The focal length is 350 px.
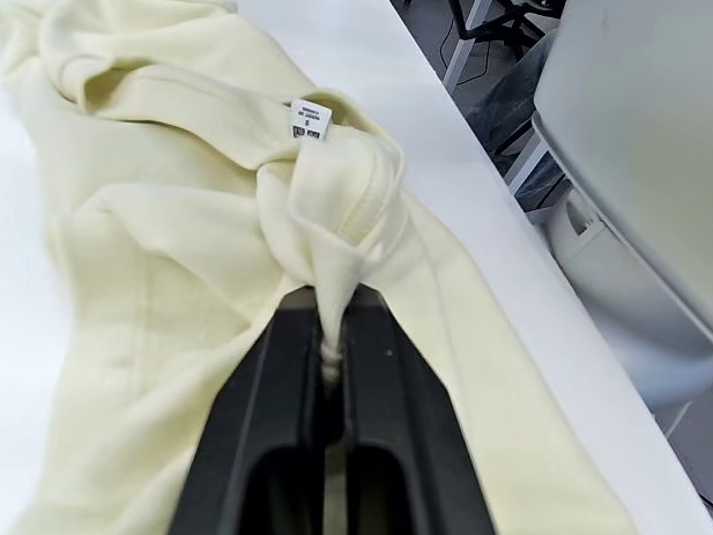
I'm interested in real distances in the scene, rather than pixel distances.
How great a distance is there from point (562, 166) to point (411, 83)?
0.492 ft

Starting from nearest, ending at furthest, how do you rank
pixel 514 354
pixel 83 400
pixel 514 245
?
pixel 83 400, pixel 514 354, pixel 514 245

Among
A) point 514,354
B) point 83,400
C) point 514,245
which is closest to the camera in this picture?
point 83,400

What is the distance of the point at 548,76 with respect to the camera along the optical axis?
16.0 centimetres

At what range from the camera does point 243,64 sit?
0.613ft

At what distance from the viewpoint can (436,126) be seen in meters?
0.224

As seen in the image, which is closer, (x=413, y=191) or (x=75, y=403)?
(x=75, y=403)

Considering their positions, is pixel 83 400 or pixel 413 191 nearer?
pixel 83 400

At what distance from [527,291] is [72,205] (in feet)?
0.560

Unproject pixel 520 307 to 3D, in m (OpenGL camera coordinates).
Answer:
(0.064, -0.016, -0.136)

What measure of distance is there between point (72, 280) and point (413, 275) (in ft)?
0.341

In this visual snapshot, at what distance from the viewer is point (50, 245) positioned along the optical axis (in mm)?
115

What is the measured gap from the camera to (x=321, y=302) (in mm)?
72

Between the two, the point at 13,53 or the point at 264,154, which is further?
the point at 13,53

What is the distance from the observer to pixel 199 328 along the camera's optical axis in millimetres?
96

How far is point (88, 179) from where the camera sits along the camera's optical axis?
0.408 ft

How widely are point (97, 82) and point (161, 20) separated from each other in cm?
7.1

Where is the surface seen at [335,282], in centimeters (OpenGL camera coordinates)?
(-0.4, -0.3, -7.4)

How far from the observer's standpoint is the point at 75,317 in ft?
0.325

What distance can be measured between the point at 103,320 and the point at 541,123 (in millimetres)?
184

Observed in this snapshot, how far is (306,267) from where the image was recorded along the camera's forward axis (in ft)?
0.279

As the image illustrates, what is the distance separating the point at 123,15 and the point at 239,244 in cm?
19.3

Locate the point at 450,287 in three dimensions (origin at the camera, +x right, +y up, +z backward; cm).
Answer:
(3.4, -0.7, -12.5)
